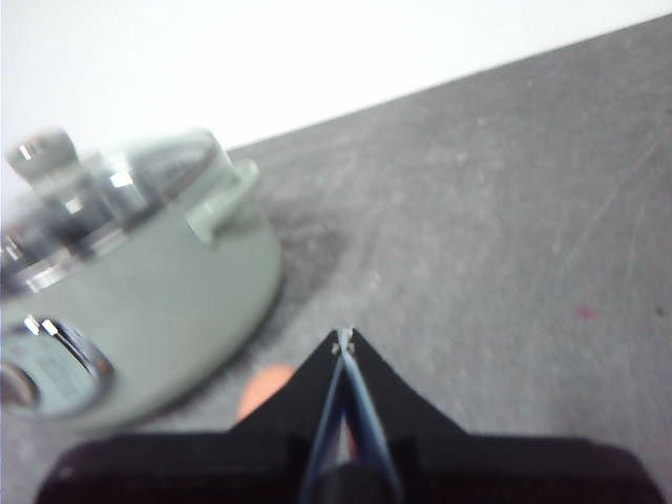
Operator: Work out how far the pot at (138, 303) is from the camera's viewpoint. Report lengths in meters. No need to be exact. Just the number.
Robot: 0.30
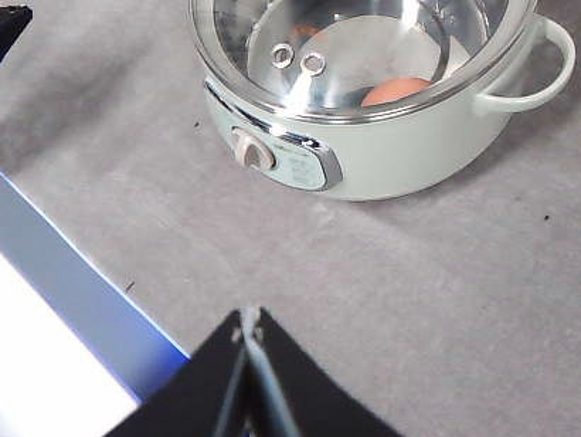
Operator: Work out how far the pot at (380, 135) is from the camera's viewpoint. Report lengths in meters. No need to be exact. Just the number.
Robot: 0.41
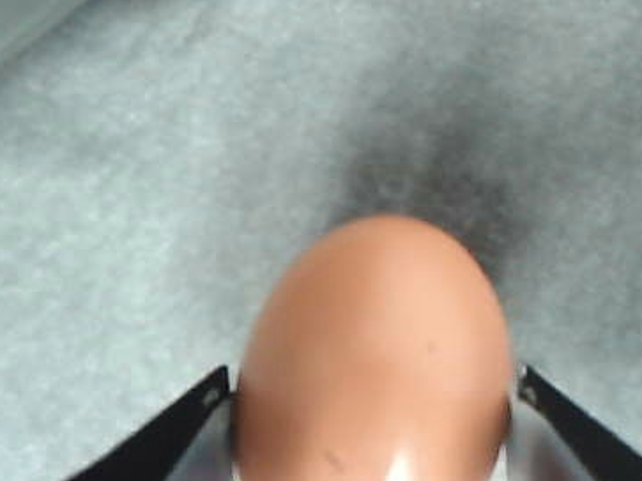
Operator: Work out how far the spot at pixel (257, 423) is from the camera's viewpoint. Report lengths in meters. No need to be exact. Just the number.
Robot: 0.11
